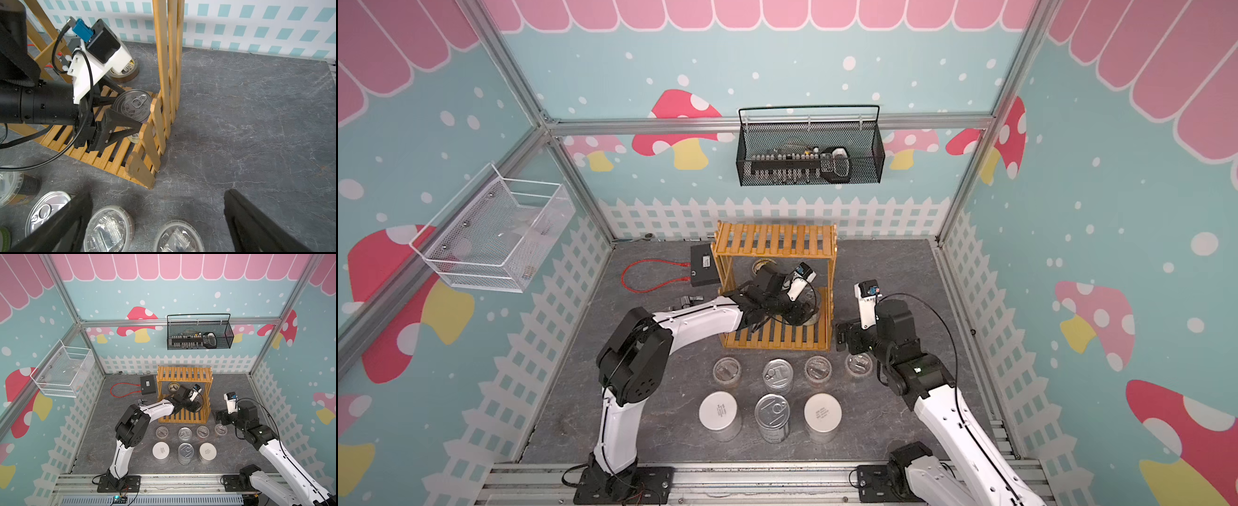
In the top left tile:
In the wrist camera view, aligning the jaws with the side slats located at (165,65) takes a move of 0.3 inches right and 2.7 inches up.
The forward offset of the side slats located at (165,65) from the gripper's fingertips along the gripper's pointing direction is 4.8 inches.
